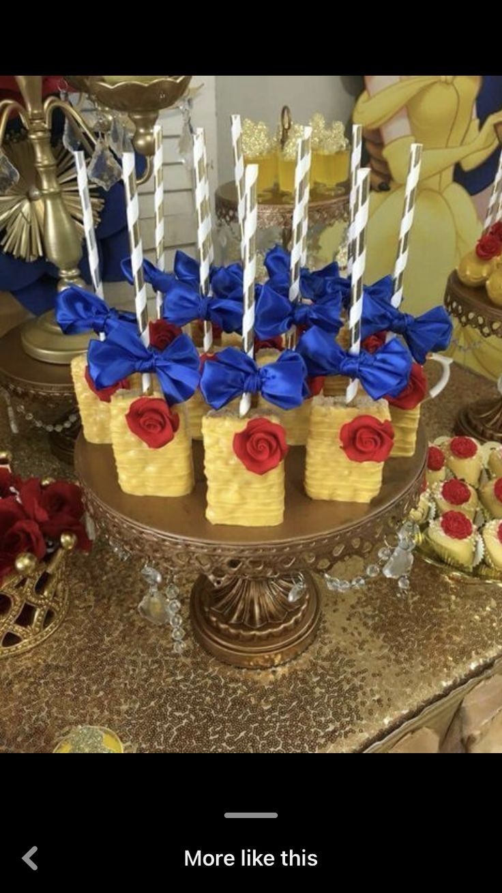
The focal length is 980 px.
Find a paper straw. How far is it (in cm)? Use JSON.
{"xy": [249, 271], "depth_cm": 59.8}
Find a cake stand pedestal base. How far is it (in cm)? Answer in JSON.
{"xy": [254, 619], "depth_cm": 75.6}
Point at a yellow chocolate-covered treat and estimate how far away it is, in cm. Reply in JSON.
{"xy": [237, 477], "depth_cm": 62.6}
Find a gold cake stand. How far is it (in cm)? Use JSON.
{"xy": [249, 552], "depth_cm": 61.8}
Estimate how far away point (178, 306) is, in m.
0.695
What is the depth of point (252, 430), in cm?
60.4
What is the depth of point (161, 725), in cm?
71.8
